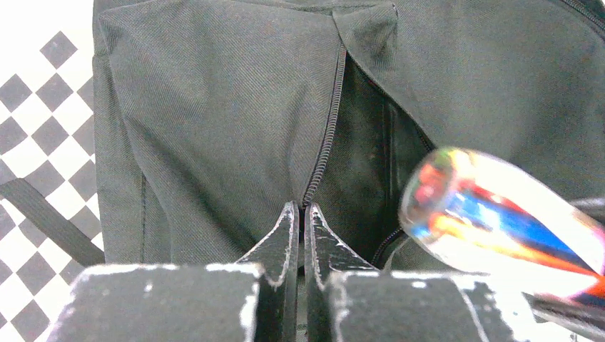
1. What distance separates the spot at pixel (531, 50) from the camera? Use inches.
Roughly 9.1 inches from the viewpoint.
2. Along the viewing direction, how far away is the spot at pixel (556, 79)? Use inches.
Approximately 8.9 inches.
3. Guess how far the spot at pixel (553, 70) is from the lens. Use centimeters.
22.8 centimeters from the camera.
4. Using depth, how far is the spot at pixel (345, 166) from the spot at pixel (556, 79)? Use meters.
It comes to 0.171 meters.
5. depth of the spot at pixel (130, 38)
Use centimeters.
Approximately 23.3 centimeters.
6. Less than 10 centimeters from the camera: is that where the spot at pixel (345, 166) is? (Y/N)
N
